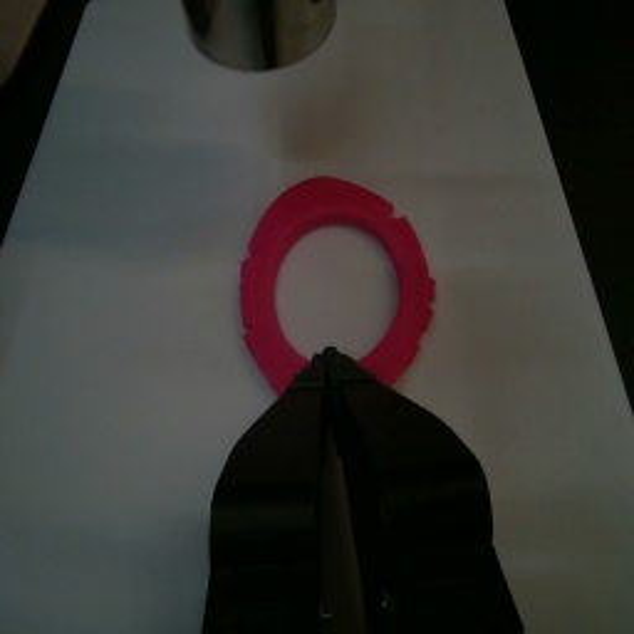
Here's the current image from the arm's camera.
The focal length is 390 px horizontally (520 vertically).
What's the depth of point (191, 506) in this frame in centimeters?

13.4 cm

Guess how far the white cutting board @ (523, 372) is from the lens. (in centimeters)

14.9 cm

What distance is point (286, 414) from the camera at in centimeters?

10.1 cm

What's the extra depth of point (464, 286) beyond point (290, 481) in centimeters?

8.6 cm

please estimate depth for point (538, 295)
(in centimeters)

16.0 cm

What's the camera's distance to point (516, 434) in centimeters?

14.1 cm

